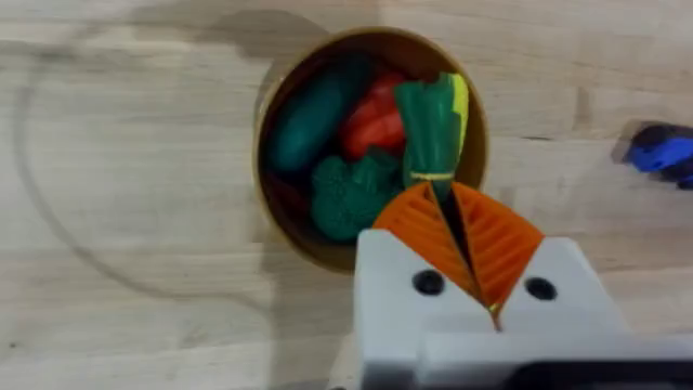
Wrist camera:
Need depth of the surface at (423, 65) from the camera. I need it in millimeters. 231 millimeters, roughly.
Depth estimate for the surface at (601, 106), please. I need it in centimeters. 35.6 centimeters, roughly.
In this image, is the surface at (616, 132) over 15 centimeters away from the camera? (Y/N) Y.
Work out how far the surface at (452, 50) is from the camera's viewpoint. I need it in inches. 12.3 inches.
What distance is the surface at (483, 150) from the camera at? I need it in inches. 9.1 inches or so.
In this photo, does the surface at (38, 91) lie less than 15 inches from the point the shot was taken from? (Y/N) Y.
